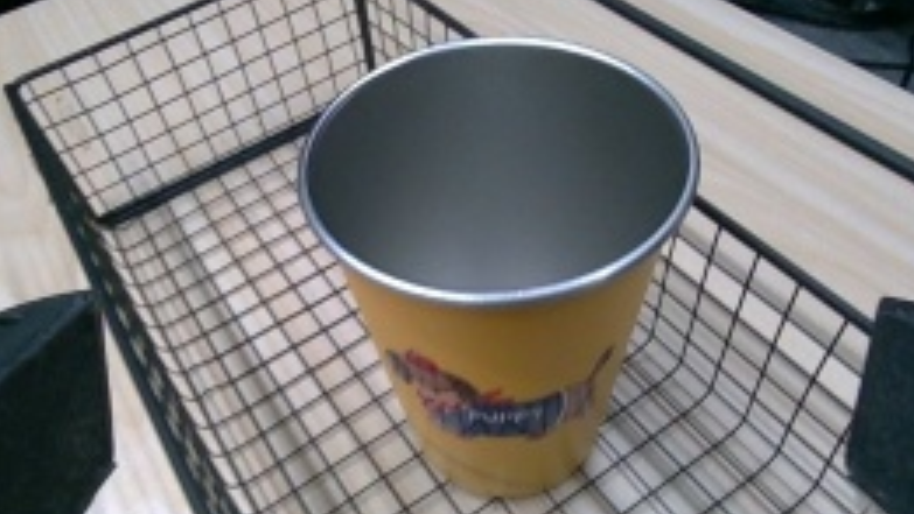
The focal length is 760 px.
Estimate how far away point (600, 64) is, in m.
0.181
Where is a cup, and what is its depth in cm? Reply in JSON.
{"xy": [499, 162], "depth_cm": 21.2}
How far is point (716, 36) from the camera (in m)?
0.371
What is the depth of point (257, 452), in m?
0.252
